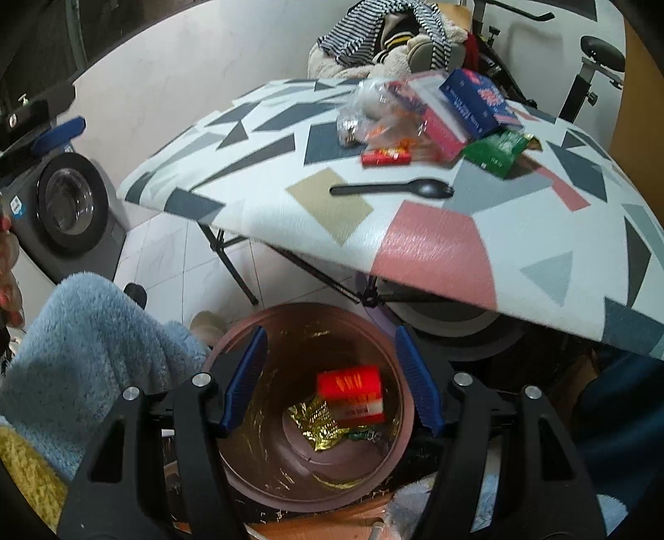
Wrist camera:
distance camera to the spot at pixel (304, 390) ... 18 in.
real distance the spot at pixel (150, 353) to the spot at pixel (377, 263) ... 13 in.
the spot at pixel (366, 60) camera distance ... 29 in.
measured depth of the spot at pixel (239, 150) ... 12 in.
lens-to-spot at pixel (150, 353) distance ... 11 in.
